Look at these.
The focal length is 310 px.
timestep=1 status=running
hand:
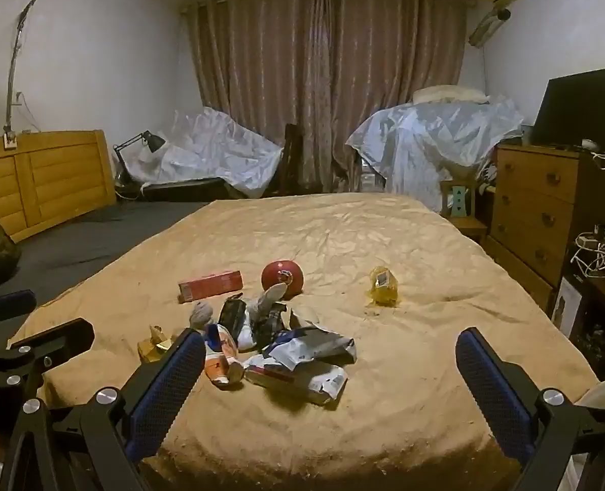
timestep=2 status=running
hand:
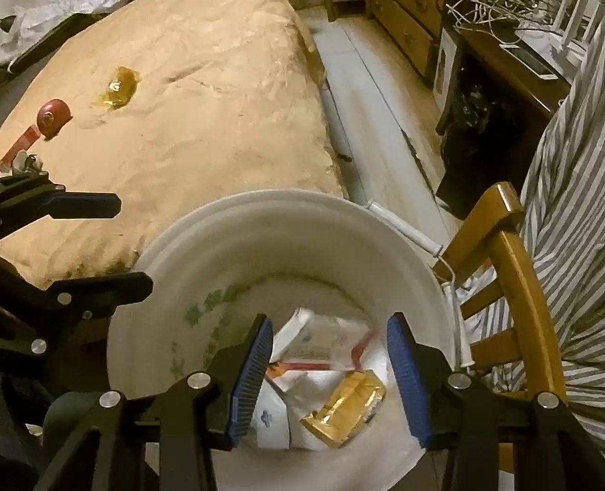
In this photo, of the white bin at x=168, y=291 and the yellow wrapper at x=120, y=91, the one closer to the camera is the white bin.
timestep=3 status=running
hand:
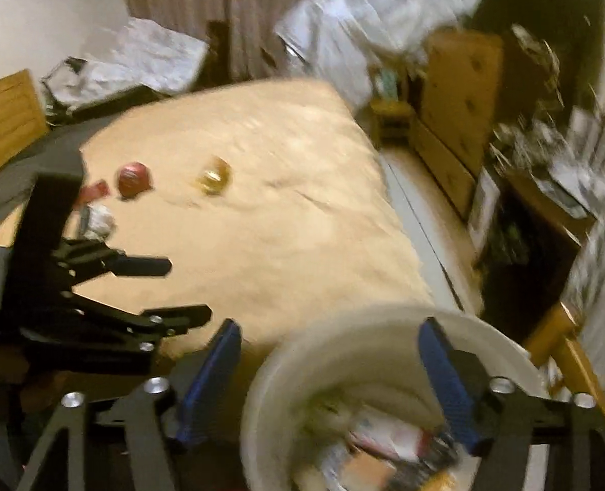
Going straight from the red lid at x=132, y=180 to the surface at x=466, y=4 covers 85 inches.
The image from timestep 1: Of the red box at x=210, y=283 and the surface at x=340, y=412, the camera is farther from the red box at x=210, y=283.
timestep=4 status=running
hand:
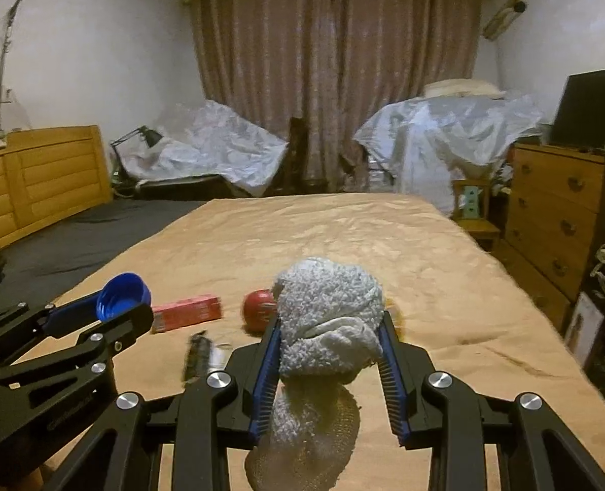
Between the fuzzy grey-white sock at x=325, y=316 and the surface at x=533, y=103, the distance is 94 inches.
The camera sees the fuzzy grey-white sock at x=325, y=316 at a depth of 4 inches.
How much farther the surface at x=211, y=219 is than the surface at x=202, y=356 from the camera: 31 inches.
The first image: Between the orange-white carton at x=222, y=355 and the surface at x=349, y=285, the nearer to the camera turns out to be the orange-white carton at x=222, y=355.
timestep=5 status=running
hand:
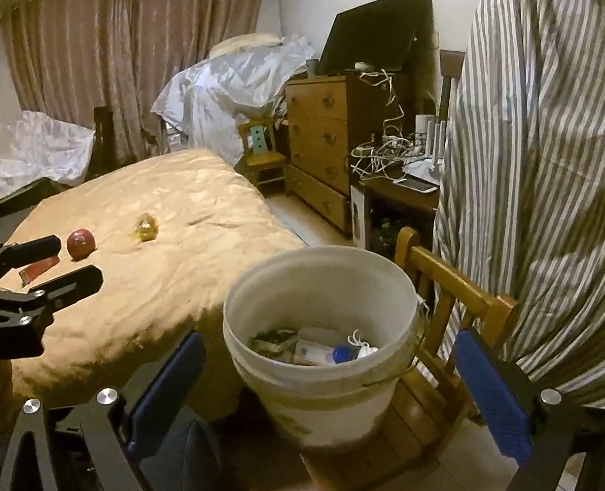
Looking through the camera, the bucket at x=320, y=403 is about 12 inches away.
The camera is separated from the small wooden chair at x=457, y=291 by 16 inches.
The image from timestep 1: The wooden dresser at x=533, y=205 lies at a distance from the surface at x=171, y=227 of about 66 inches.
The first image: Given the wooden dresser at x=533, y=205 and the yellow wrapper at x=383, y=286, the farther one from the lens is the wooden dresser.
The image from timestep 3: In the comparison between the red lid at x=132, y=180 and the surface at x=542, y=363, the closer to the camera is the surface at x=542, y=363.
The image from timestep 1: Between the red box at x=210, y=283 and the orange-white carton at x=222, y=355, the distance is 9 inches.
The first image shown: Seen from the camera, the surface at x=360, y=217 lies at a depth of 44 inches.
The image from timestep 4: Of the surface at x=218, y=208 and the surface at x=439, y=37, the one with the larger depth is the surface at x=439, y=37.
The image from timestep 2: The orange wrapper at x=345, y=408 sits 13 inches from the camera.
